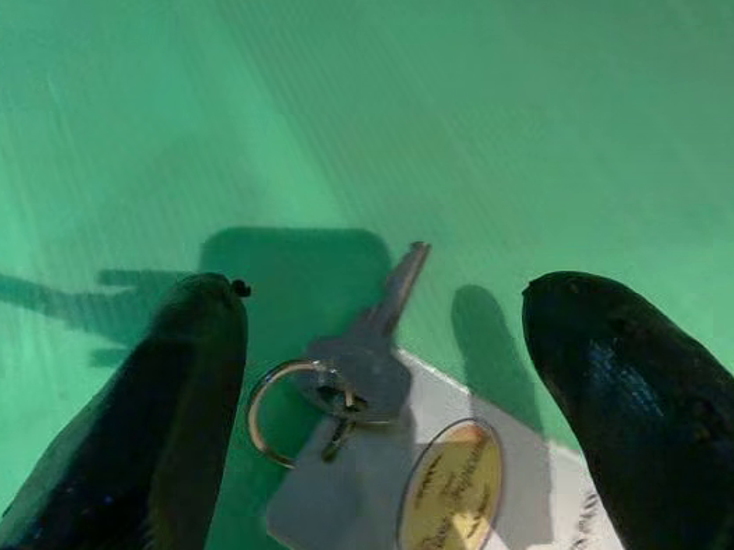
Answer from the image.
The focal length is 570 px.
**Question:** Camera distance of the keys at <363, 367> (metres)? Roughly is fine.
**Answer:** around 0.12 meters

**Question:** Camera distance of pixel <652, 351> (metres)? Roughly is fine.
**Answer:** around 0.07 meters

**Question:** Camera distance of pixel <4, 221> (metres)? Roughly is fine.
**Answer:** around 0.13 meters

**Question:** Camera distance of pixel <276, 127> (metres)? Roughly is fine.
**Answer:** around 0.15 meters

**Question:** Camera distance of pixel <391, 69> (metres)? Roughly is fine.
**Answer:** around 0.17 meters

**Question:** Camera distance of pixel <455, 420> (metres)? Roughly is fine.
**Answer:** around 0.12 meters

